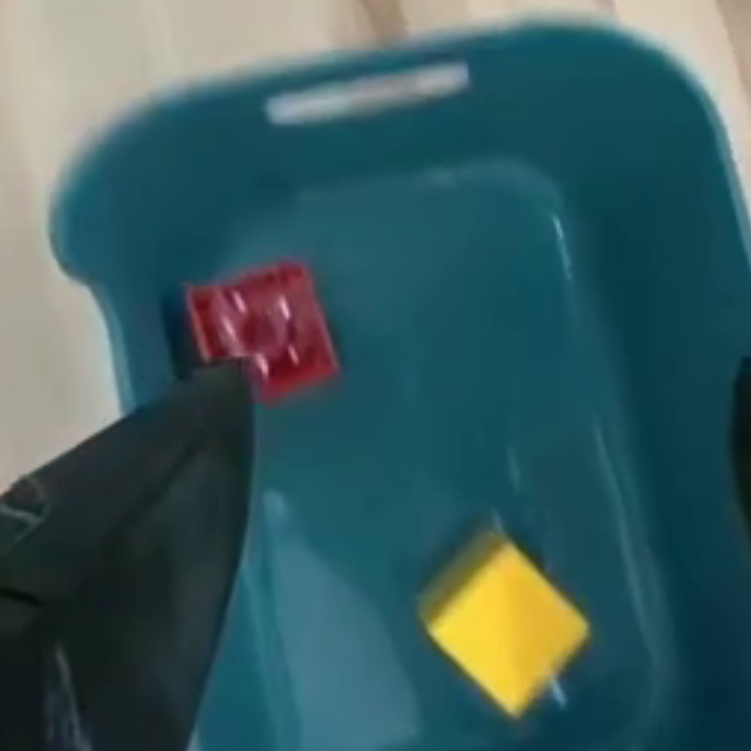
> Tell me which of the teal tray and the red cube is more distant from the lens.
The red cube
> How wide must the gripper open to fit around the red cube?
~3.5 centimetres
> Distance of the red cube at (263, 328) relative to the teal tray at (119, 207)?
~5.8 centimetres
